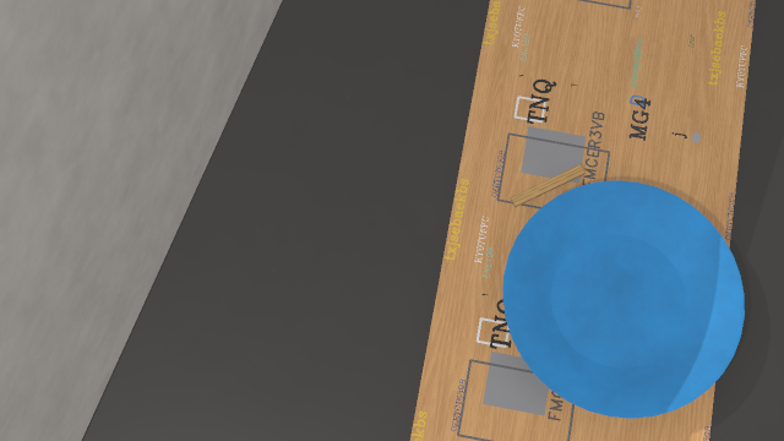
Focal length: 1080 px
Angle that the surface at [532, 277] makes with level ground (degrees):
25
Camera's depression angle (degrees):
74
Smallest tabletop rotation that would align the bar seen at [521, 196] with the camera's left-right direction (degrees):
26
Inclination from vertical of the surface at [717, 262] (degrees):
65
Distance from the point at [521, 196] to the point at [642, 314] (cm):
15.0
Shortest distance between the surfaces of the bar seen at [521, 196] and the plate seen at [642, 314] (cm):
2.1
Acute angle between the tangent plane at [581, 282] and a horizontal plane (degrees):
0
